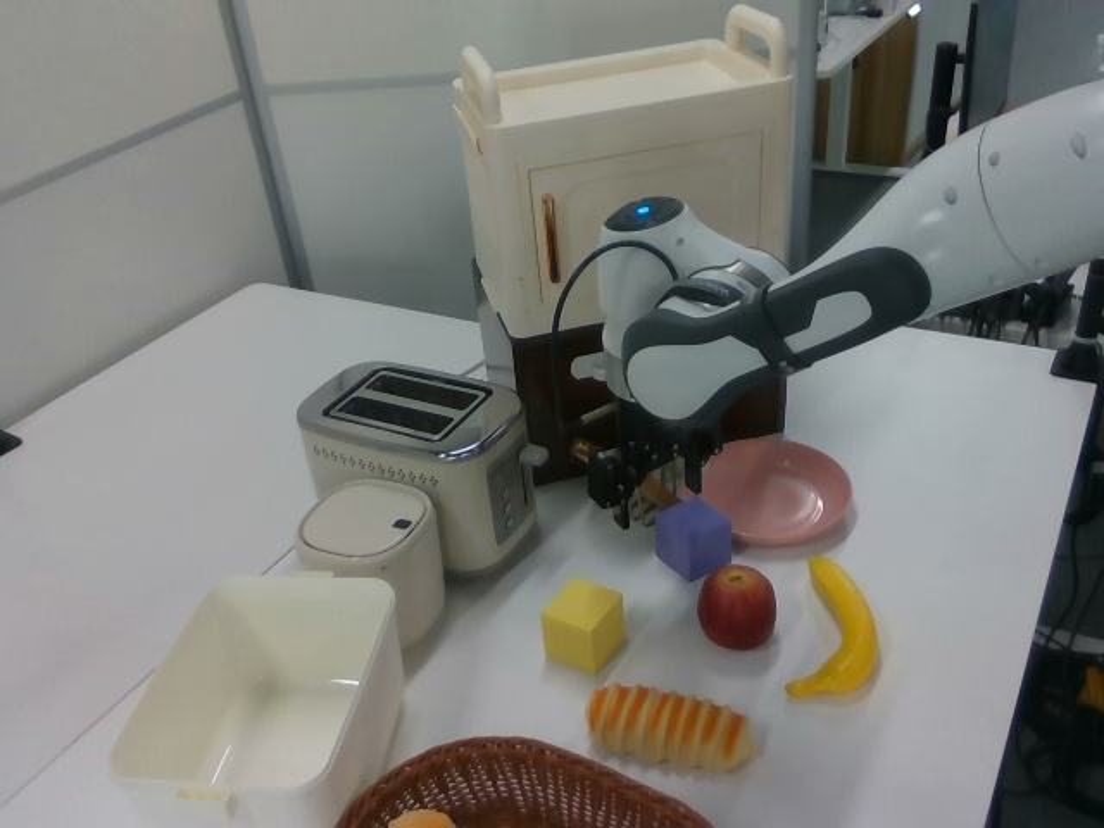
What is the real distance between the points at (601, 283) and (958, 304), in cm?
31.2
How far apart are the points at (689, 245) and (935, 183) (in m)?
0.229
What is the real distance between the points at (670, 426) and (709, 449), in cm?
10.7
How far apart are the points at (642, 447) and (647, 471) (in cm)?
2.8
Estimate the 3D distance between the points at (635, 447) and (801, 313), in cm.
32.5
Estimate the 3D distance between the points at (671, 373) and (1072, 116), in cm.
31.4
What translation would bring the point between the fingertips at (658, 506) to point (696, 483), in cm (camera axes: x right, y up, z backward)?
4.0, 2.4, 0.2
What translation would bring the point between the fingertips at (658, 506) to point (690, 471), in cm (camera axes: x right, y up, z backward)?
3.4, 3.6, 0.3
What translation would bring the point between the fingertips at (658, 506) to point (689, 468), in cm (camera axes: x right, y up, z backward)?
3.2, 4.0, 0.2
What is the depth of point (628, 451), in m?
1.021
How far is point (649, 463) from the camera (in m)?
1.031
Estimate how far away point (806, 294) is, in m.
0.719
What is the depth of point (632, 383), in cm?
82.8
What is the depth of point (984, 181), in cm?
65.8
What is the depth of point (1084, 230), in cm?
63.3
